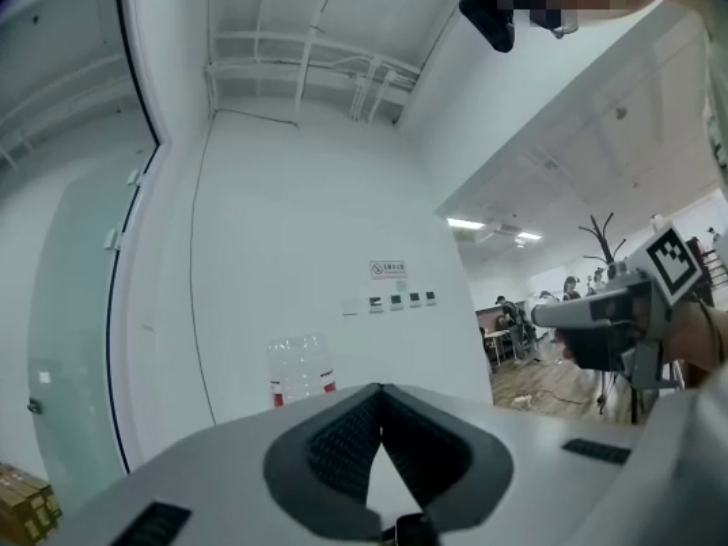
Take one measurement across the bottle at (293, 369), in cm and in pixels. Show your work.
True size ~ 23.3 cm
Opposite edges: (269, 374), (332, 361)
Size in the image = sqrt((332 - 269)**2 + (374 - 361)**2) = 64 px
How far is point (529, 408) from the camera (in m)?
1.92
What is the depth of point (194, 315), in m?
0.80
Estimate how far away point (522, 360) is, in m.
3.86
